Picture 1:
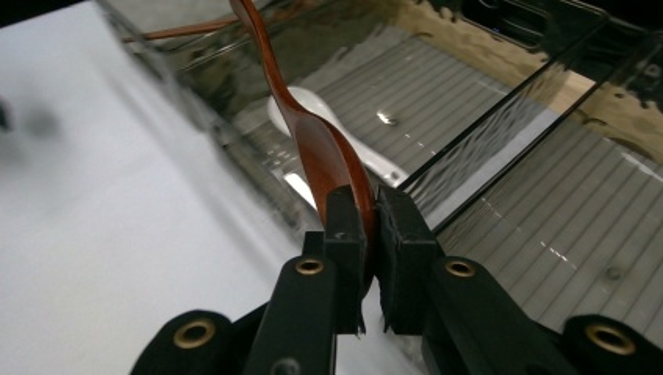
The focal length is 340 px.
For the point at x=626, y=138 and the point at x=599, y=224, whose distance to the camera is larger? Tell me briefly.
I'd go with the point at x=626, y=138.
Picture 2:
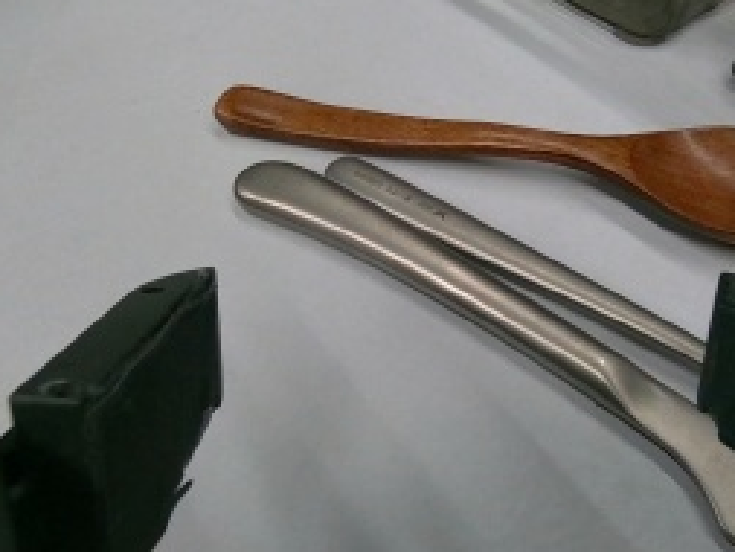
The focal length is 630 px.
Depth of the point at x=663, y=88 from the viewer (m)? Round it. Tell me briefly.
0.19 m from the camera.
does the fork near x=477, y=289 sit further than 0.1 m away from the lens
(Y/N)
Y
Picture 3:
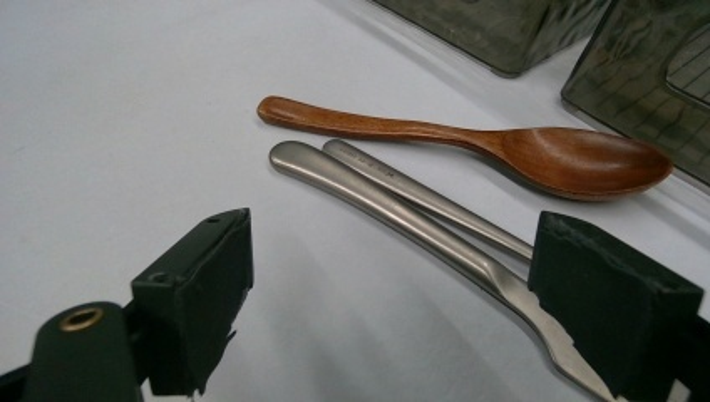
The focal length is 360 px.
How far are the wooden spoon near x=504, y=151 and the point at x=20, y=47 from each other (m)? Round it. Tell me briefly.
Estimated: 0.29 m.
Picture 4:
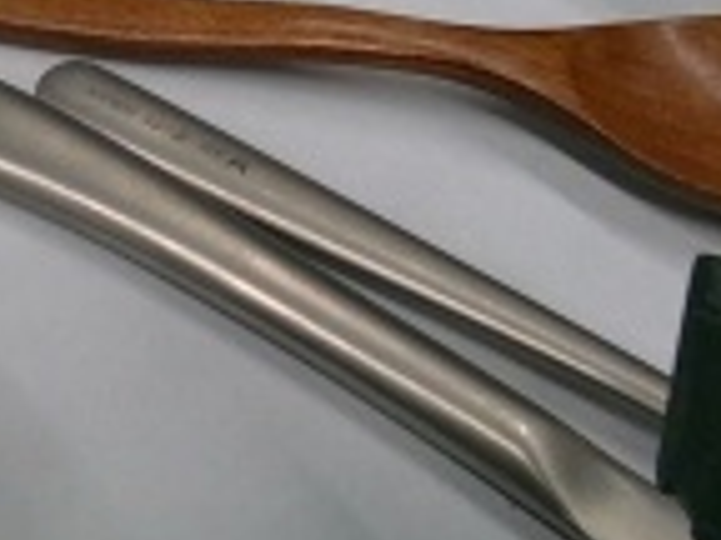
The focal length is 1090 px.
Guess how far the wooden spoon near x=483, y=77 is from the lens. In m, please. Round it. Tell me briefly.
0.17 m.
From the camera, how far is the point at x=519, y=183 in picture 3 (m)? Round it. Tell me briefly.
0.16 m, roughly.
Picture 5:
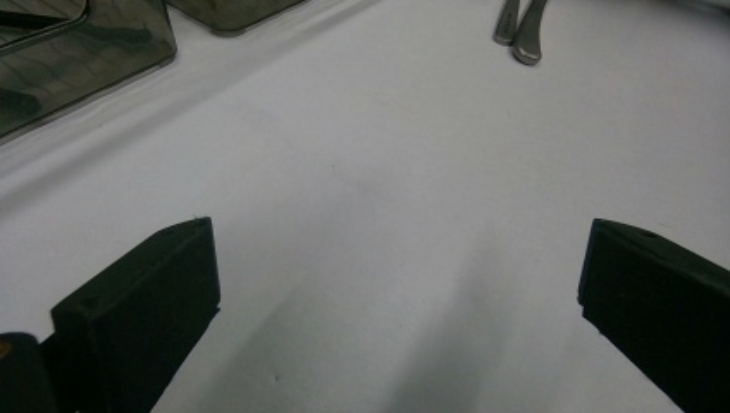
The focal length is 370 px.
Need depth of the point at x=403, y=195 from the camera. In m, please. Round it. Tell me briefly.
Close to 0.15 m.
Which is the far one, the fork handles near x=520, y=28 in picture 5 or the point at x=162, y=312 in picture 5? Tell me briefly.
The fork handles near x=520, y=28 in picture 5, I'd say.
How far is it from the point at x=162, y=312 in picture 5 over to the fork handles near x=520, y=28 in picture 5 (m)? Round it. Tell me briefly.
I get 0.27 m.
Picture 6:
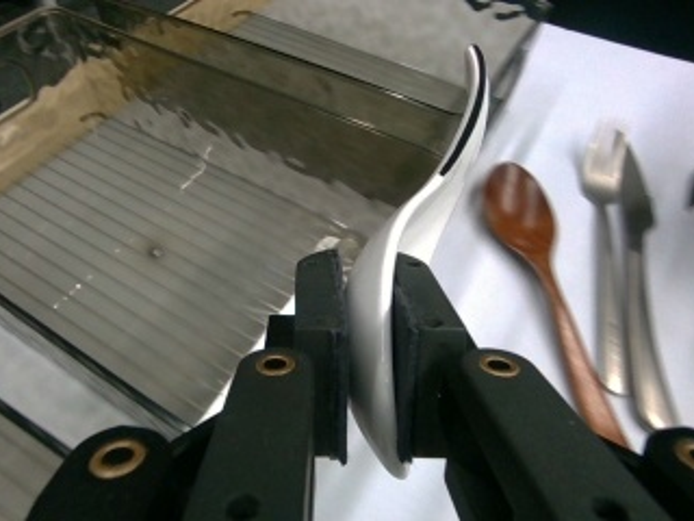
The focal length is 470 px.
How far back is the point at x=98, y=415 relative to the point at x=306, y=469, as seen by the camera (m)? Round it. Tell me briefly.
0.15 m more distance.
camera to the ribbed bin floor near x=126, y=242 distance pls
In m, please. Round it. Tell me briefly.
About 0.26 m from the camera.
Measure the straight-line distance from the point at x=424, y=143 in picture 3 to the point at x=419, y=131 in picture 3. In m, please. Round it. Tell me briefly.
0.01 m or so.
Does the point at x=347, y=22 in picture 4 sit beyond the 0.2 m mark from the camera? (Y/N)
N
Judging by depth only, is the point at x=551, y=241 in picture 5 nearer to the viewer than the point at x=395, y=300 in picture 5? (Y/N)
N
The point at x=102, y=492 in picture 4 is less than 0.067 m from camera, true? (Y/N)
N
